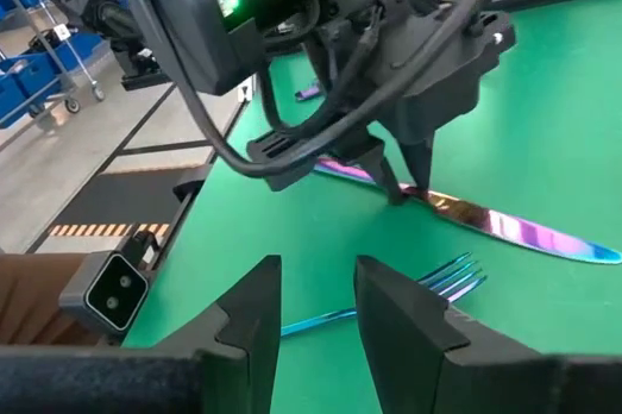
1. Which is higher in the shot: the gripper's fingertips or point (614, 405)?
The gripper's fingertips.
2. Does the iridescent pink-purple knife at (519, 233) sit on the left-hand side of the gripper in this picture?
No.
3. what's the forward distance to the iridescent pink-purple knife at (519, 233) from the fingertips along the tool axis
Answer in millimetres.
126 millimetres.
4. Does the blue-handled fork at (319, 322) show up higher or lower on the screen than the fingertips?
Lower.
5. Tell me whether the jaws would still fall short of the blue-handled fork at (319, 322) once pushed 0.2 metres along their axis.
No.
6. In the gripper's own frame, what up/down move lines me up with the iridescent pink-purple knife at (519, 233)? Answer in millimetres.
Down by 49 millimetres.
